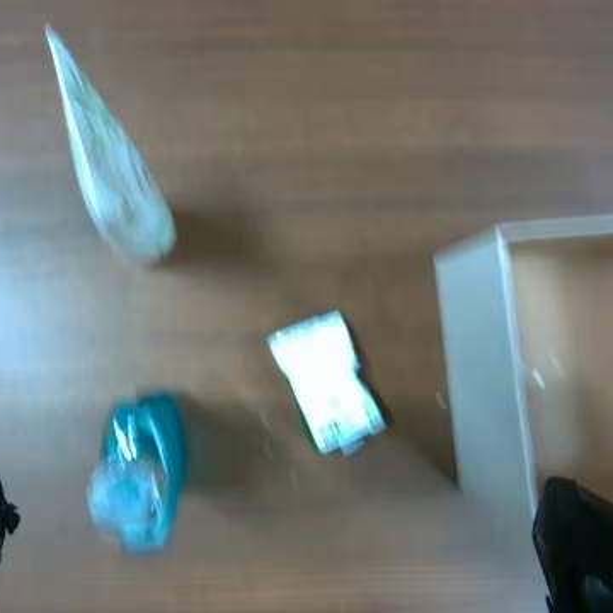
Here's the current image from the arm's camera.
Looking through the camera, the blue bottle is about 24.3 cm away.
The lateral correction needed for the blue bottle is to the left.
